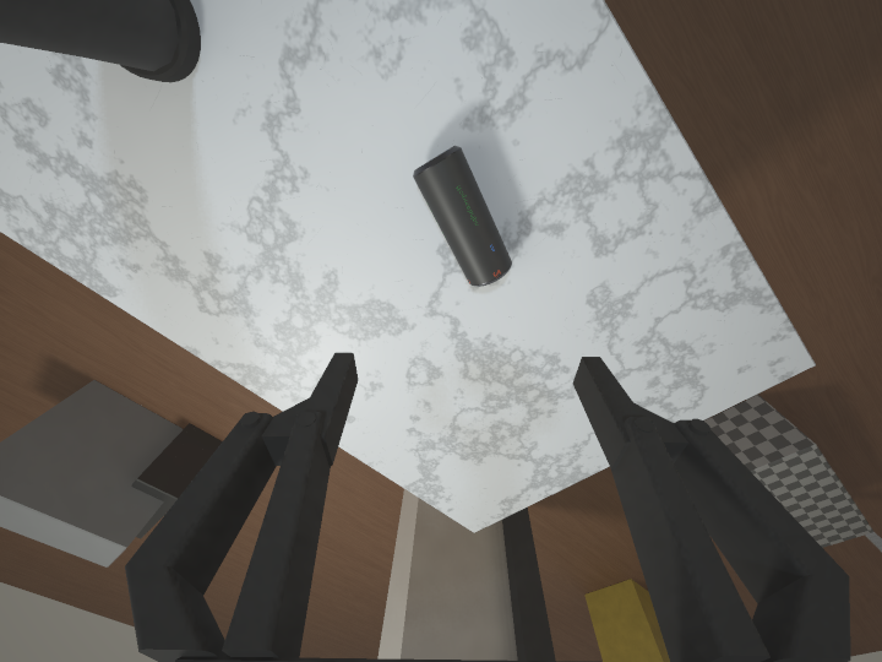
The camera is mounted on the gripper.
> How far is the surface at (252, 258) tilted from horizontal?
about 0 degrees
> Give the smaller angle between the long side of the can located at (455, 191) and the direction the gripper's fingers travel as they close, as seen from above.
about 61 degrees
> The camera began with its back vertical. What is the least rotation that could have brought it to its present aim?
about 60 degrees
